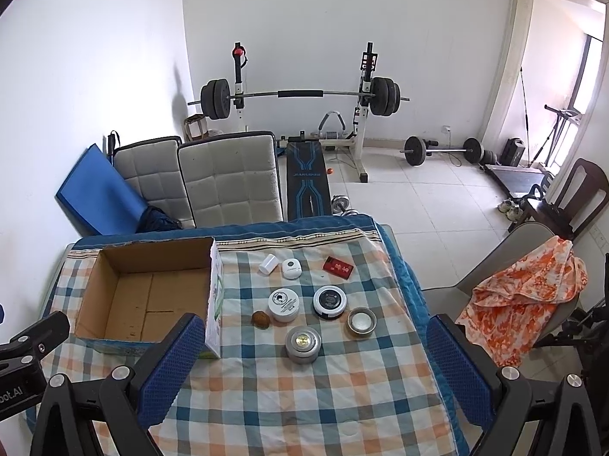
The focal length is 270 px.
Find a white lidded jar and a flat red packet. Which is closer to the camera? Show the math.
White lidded jar: at (283, 304), depth ≈ 55.6 cm
Flat red packet: at (338, 267), depth ≈ 64.9 cm
Compare the depths: 55.6 < 64.9
Answer: white lidded jar
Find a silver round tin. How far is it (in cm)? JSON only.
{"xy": [302, 344], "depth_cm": 48.3}
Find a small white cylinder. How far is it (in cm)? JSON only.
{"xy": [268, 264], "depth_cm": 64.2}
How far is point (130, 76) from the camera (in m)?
0.982
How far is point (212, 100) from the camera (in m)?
1.608
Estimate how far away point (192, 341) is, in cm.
10.0
